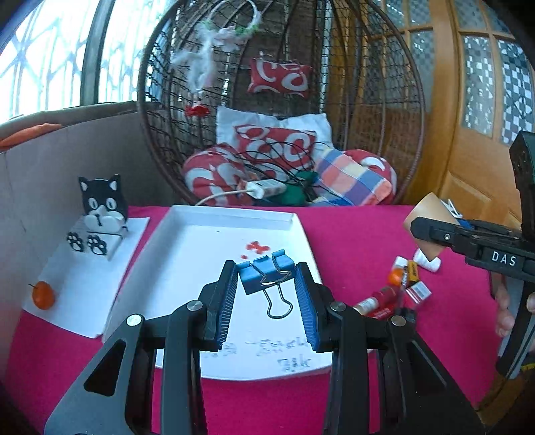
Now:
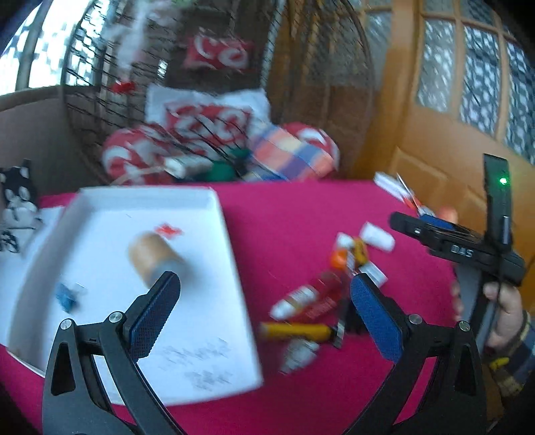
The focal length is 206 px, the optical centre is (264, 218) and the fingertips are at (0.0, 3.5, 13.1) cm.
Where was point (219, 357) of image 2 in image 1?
[301, 346]
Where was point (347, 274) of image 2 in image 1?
[401, 290]
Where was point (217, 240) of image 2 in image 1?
[301, 257]
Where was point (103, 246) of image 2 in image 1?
[199, 257]
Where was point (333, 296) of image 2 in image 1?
[390, 306]
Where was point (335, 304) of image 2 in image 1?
[391, 312]
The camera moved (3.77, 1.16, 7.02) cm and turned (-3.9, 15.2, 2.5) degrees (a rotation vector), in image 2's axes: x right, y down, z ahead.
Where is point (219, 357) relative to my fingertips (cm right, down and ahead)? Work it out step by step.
In image 1: (301, 346)
Lens distortion: too large to triangulate
Depth by eye ≈ 15.4 cm
Right of the camera ≈ -4.2 cm
Down from the camera ≈ 12.8 cm
Offset = (right, down, depth) - fingertips = (-4.2, 12.8, 15.4) - (0.0, 3.5, 13.1) = (-4.2, 9.3, 2.3) cm
Between the fingers? no
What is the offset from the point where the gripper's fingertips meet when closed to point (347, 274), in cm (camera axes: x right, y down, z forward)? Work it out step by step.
In image 1: (401, 290)
Lens distortion: too large to triangulate
Depth by eye ≈ 24.0 cm
Right of the camera ≈ 10.6 cm
Down from the camera ≈ 7.2 cm
Offset = (right, down, depth) - fingertips = (10.6, 7.2, 24.0) - (0.0, 3.5, 13.1) = (10.6, 3.7, 10.9) cm
Between the fingers? no
